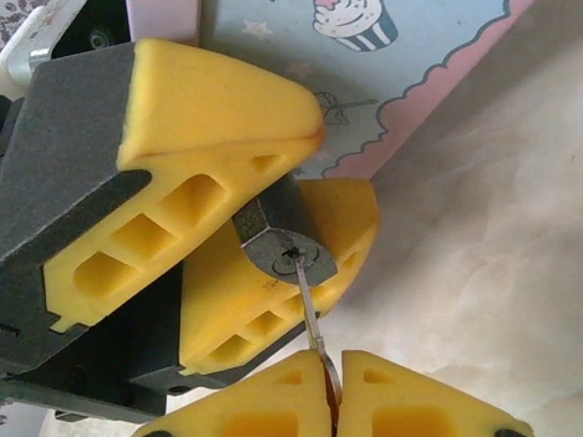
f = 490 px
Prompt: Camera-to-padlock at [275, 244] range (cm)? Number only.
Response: 10.9

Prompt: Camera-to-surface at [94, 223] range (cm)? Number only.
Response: 9.3

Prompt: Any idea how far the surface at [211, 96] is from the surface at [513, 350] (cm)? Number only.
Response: 9.7

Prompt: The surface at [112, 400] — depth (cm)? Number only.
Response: 14.4

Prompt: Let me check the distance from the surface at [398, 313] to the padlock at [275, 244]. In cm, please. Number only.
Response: 7.3

